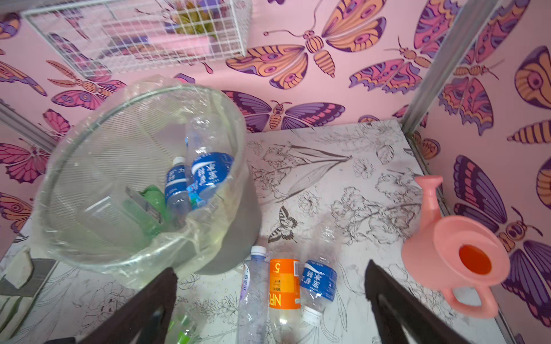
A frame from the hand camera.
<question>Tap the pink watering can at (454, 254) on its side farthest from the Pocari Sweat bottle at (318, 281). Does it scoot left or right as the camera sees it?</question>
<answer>Left.</answer>
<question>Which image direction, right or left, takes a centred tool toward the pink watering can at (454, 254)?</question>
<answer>Right.</answer>
